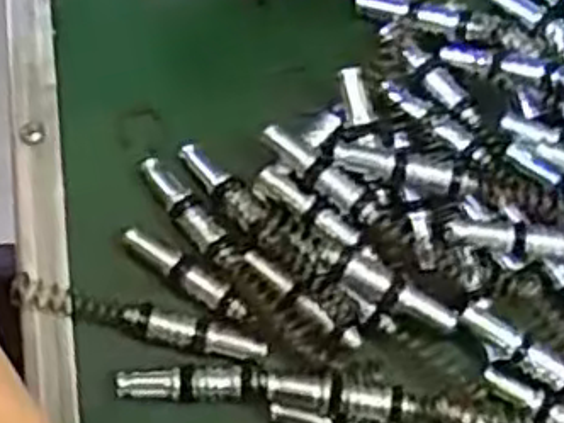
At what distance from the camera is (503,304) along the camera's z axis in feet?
1.050

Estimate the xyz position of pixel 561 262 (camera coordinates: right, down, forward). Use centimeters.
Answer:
(9.1, 1.7, 31.0)

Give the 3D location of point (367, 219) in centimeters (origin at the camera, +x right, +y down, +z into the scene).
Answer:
(2.9, 0.3, 32.3)

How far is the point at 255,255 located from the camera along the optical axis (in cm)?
32.8

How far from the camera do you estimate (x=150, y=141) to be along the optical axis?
353 millimetres

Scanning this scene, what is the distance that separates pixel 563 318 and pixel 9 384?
0.176m

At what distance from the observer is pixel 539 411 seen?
309 mm

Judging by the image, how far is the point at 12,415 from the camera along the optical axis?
263 mm

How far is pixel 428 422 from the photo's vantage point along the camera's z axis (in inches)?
12.39

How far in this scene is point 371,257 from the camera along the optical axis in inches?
12.75

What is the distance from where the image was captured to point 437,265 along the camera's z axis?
0.322 metres

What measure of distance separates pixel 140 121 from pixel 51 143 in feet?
0.107

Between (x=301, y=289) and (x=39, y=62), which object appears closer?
(x=301, y=289)

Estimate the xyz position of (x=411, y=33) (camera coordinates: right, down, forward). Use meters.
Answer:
(0.047, -0.065, 0.349)

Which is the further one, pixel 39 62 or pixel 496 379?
pixel 39 62

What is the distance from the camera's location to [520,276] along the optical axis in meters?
0.320

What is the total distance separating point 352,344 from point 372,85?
0.295 feet

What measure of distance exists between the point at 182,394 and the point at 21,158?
104 mm

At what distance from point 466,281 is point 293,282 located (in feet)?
0.189

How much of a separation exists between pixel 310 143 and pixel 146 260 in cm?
6.9

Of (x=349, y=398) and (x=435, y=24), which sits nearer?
(x=349, y=398)
